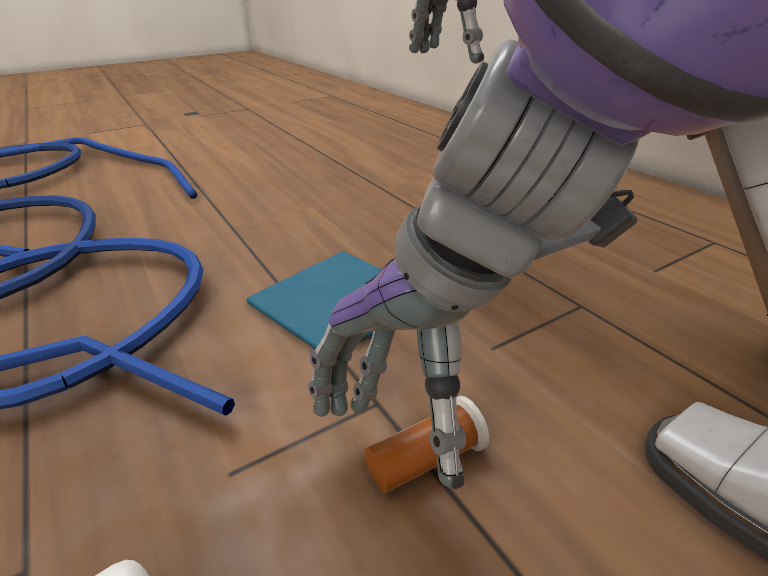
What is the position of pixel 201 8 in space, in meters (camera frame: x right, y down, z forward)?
(-0.869, -1.330, 2.320)

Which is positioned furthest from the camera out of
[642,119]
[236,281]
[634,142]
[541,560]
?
[236,281]

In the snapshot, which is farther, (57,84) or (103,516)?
(57,84)

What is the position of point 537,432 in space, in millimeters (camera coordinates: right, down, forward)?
(132, 124, 420)

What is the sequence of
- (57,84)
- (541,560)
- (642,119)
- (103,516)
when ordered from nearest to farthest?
(642,119) → (541,560) → (103,516) → (57,84)

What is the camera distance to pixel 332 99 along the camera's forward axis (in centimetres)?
151.4

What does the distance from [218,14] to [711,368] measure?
8.565 ft

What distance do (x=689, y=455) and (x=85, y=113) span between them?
1672 millimetres

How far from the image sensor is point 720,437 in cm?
35.8

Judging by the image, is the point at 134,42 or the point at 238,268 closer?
the point at 238,268

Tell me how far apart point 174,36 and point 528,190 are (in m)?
2.629

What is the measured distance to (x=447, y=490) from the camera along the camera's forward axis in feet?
1.232

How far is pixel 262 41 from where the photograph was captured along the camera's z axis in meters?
2.375

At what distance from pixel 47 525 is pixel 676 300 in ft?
2.144

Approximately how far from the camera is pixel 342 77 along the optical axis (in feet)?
5.934

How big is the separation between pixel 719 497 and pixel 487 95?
33.3 cm

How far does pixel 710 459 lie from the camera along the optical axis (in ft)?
1.131

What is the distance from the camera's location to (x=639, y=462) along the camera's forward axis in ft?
1.287

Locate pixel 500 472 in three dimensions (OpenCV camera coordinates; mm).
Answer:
(93, 147, 388)

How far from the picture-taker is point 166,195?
890mm

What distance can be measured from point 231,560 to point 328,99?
1.413 metres

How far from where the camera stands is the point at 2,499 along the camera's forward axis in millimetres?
378

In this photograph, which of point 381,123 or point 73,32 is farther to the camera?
point 73,32
